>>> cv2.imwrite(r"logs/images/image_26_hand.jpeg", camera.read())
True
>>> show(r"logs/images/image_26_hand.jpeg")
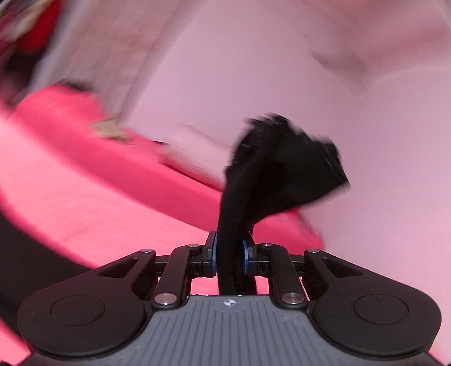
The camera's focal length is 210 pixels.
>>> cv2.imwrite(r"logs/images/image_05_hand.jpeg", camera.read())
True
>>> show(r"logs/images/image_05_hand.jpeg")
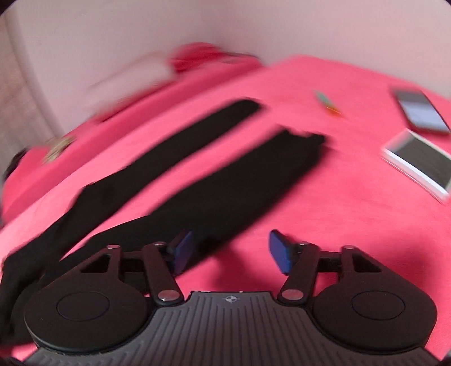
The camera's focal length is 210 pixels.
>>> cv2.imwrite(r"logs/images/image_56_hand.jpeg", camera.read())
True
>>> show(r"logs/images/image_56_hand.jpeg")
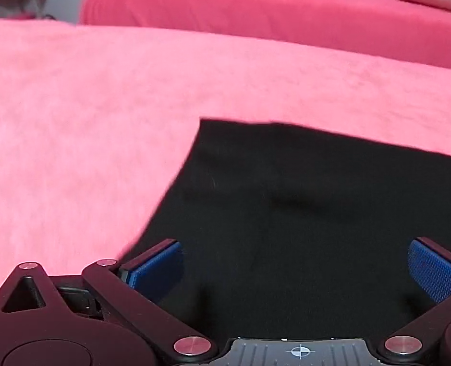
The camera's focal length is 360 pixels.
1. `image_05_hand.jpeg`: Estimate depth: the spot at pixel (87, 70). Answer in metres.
Approximately 1.15 m.
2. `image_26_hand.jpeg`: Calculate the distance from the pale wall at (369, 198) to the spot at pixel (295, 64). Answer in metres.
Approximately 1.15 m.
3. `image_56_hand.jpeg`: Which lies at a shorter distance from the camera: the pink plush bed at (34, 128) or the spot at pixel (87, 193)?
The spot at pixel (87, 193).
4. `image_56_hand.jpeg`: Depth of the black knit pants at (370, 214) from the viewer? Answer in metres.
Approximately 0.25 m.
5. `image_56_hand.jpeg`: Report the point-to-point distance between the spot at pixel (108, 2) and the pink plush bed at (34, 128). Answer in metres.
Approximately 0.82 m.
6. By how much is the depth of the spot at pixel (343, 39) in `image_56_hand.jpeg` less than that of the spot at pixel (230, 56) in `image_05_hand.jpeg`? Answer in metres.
0.28 m.
